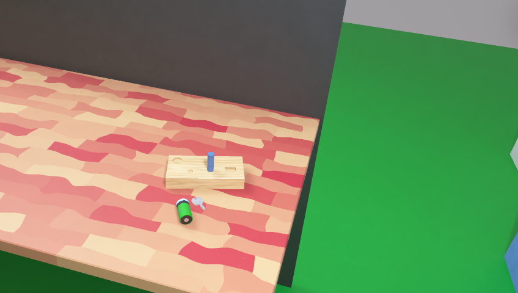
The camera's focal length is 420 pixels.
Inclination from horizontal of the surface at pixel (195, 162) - 0°
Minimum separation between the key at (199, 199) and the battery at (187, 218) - 15 millimeters
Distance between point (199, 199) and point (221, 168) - 94 millimeters
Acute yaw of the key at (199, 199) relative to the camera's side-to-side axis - 55°
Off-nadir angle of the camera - 58°
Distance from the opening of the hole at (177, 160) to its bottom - 4 millimeters
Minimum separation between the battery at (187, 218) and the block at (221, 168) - 63 millimeters
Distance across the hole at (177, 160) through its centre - 23 millimeters
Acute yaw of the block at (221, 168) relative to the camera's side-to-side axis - 5°
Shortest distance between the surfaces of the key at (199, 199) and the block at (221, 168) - 31 millimeters
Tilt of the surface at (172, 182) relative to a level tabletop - 90°
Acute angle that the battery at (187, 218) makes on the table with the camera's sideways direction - 73°
